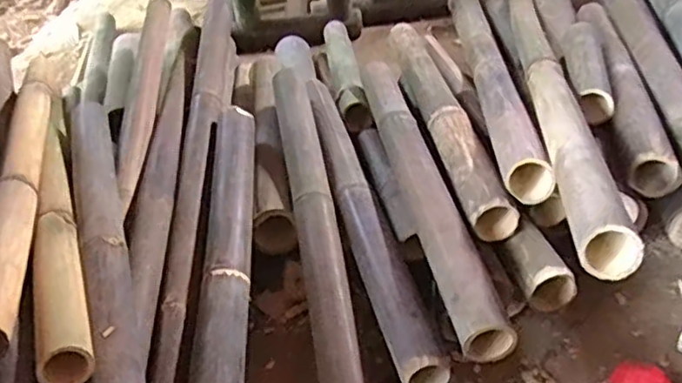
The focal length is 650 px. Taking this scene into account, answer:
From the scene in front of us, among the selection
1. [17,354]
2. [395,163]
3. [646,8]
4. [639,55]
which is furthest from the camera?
[646,8]

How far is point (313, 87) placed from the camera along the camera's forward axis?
1.10 metres

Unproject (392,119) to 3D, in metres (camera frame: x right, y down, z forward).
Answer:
(0.077, -0.106, 0.961)

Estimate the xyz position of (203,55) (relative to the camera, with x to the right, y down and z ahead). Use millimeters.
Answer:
(-238, -235, 1122)

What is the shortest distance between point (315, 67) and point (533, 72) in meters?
0.60

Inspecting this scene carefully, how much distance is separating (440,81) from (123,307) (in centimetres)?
62.9

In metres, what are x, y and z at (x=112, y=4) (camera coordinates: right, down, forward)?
(-0.729, -0.596, 2.076)

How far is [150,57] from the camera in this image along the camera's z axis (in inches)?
45.32

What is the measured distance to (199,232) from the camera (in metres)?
0.84

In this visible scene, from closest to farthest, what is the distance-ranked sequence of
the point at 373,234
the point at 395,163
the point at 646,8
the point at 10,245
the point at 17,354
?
1. the point at 17,354
2. the point at 10,245
3. the point at 373,234
4. the point at 395,163
5. the point at 646,8

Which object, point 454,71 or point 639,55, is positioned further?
point 454,71

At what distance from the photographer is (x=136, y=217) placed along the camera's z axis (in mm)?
848

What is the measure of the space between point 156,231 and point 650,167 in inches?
23.64

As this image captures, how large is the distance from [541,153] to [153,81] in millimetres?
679

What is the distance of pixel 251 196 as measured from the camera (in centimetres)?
90.2

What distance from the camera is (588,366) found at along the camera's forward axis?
74.3 centimetres

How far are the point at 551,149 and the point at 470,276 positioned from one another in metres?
0.17

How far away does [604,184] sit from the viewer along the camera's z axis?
0.59 m

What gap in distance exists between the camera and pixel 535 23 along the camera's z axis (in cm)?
120.3

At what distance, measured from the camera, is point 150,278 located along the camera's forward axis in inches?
29.98

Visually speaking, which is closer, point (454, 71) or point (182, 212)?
point (182, 212)

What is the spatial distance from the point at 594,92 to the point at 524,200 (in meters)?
0.22

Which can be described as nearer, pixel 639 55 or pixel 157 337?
pixel 157 337
